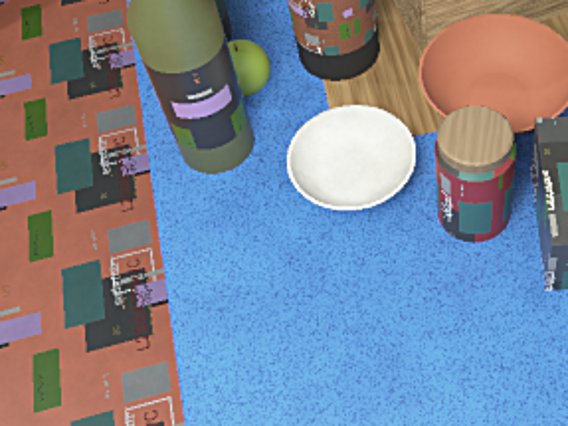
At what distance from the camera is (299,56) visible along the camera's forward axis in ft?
3.161

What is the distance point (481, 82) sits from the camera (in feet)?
3.005

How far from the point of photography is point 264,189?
89.3 cm

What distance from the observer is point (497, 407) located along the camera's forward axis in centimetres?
73.9

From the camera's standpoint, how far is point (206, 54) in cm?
78.3

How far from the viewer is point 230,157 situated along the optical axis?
0.897 metres
